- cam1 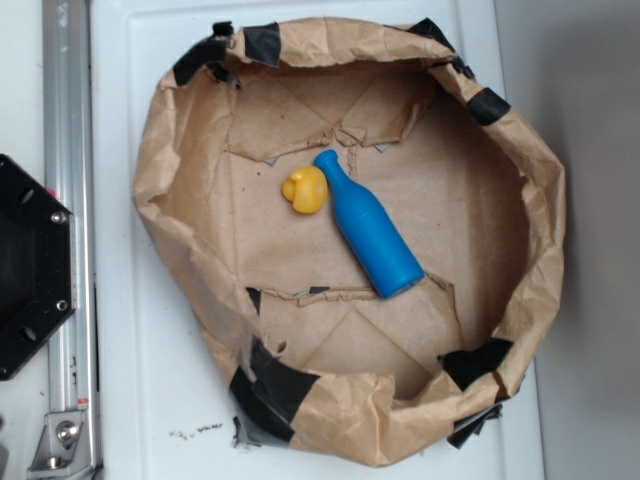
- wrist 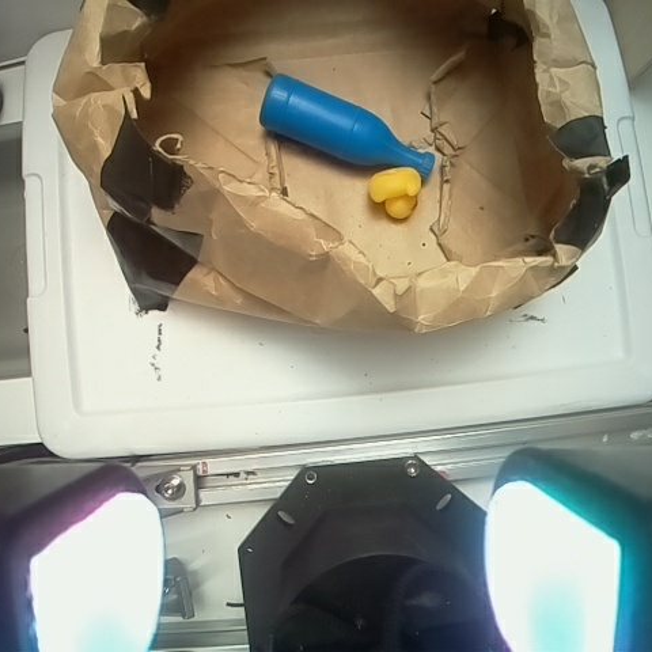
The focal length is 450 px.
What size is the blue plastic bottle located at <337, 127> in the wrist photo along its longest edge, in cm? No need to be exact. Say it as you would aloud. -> Eleven centimetres.
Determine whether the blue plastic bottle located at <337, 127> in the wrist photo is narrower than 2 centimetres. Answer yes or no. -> No.
